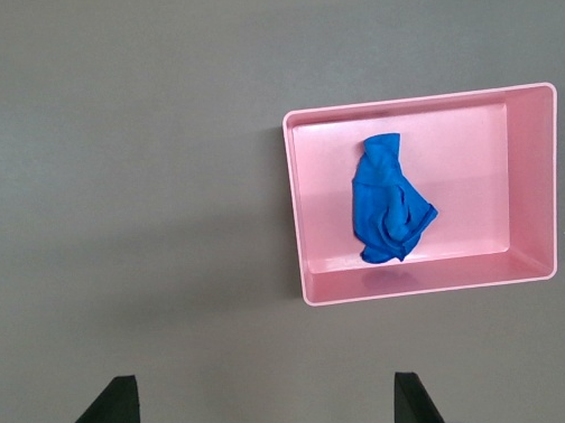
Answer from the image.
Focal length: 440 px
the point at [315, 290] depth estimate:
58.5 cm
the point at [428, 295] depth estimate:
64.2 cm
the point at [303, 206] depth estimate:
62.6 cm
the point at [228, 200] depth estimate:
62.4 cm
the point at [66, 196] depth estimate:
62.8 cm
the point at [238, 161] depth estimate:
61.4 cm
